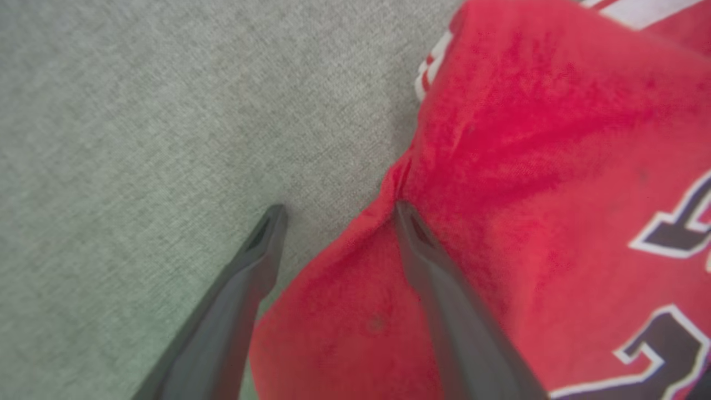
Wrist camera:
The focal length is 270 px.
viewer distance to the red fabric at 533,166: 10.3 cm
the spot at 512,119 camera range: 10.1 cm
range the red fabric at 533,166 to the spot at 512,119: 2.0 cm
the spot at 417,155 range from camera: 9.6 cm
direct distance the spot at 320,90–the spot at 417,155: 4.1 cm
